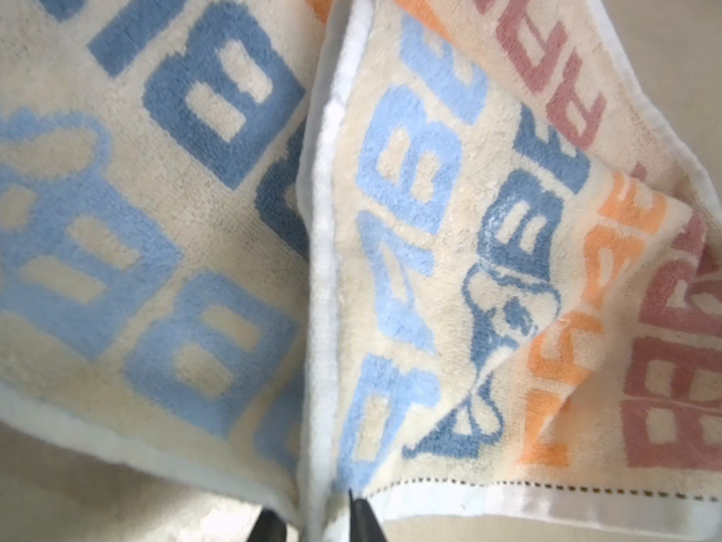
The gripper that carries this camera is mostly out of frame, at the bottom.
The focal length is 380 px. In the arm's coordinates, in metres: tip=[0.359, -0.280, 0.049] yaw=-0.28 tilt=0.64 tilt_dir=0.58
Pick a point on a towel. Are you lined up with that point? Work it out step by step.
Towel: at (295, 263)
Where the gripper would land if lowered vertically: (310, 518)
Gap right in the image ≈ 0.006 m (as if seen from straight overhead; perspective puts the point's pixel left of the landing spot)
Gap up in the image ≈ 0.065 m
Image right, in the arm's axes = (cos(yaw), sin(yaw)) = (cos(-0.28), sin(-0.28)) = (0.961, -0.276)
Image up, in the arm's axes = (-sin(yaw), cos(yaw)) = (0.276, 0.961)
Move = gap right × image right + gap up × image up = 0.006 × (0.961, -0.276) + 0.065 × (0.276, 0.961) = (0.024, 0.061) m
New position = tip + move = (0.359, -0.280) + (0.024, 0.061) = (0.383, -0.219) m
Distance to move = √(0.024² + 0.061²) = 0.066 m
Lined up (within 0.02 m)? 0.066 ≥ 0.02, so no
